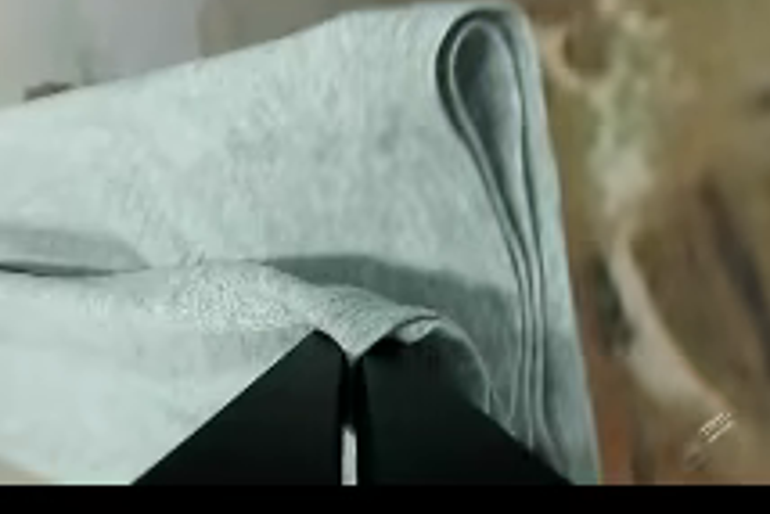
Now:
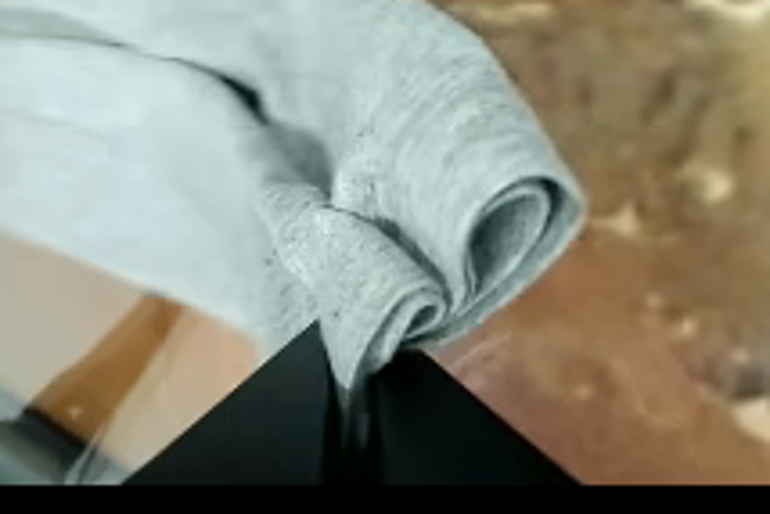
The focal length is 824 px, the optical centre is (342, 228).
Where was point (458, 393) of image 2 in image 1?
on the gripper
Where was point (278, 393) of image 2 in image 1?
on the gripper
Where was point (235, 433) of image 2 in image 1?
on the gripper
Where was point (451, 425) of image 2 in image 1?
on the gripper
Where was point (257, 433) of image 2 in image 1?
on the gripper
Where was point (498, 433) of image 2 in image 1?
on the gripper
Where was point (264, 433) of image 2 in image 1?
on the gripper
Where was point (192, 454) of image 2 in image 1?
on the gripper
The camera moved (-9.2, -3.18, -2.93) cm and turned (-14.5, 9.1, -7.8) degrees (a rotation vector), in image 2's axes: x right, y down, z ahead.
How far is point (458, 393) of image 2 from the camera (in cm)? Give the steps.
In image 1: it moves with the camera, so can't triangulate
Estimated depth ≈ 12.6 cm
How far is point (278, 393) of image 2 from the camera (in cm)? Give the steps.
In image 1: it moves with the camera, so can't triangulate
Estimated depth ≈ 12.4 cm
